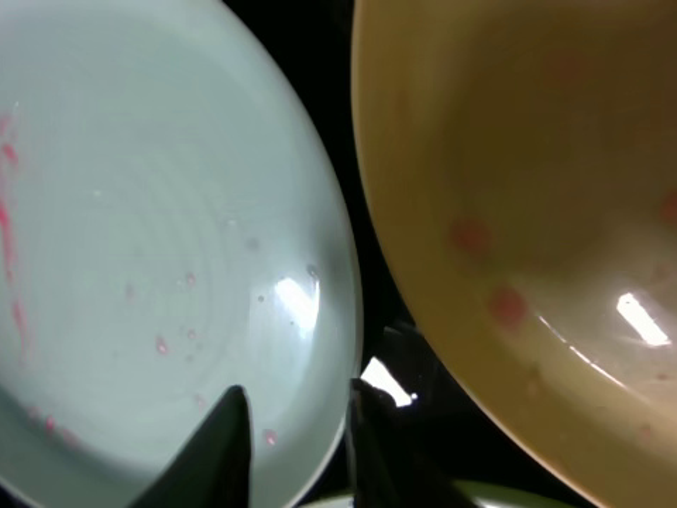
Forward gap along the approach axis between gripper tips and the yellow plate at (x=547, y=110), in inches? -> Something like 0.8 in.
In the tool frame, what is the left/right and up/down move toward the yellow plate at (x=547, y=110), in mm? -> It's 51 mm right and 59 mm up.
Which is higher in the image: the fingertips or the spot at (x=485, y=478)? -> The fingertips are higher in the image.
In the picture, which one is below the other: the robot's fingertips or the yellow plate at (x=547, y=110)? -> The robot's fingertips appear below the yellow plate at (x=547, y=110) in the picture.
